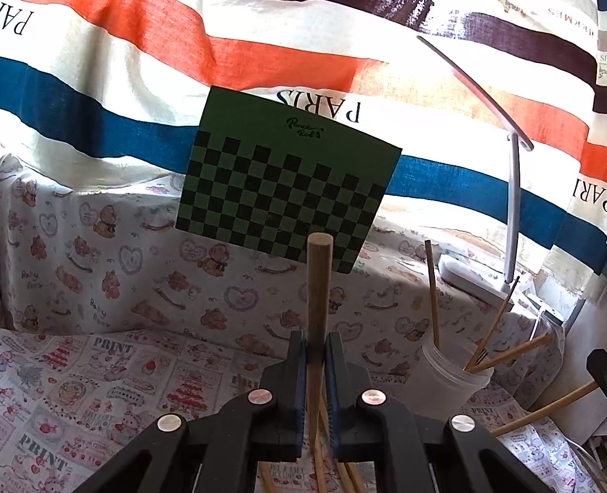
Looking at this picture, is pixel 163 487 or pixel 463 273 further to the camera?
pixel 463 273

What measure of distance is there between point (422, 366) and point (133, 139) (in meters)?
0.41

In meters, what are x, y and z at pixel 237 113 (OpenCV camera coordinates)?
(-0.054, -0.109, 0.218)

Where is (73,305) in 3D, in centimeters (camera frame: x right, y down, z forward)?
(-30.3, 7.1, 29.1)

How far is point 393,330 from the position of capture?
348 millimetres

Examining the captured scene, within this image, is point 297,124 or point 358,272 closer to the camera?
point 297,124

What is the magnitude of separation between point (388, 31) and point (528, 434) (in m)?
0.63

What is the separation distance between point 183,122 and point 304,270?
214 millimetres

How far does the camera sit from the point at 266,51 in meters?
0.26

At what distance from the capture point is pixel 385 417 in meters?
0.06

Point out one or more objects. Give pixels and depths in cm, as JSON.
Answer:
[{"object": "wooden chopstick", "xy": [318, 280], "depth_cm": 9.0}, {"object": "translucent plastic jar", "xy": [454, 375], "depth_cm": 25.7}, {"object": "striped cloth", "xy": [266, 56], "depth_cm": 26.5}]

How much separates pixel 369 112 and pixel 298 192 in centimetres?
21.7

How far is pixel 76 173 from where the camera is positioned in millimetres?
243

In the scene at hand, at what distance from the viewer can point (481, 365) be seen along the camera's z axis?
0.24 m

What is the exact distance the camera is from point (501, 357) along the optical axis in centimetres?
21.1

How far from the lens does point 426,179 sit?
1.298 ft

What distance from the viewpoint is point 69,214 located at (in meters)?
0.25

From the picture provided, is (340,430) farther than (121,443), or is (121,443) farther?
(121,443)
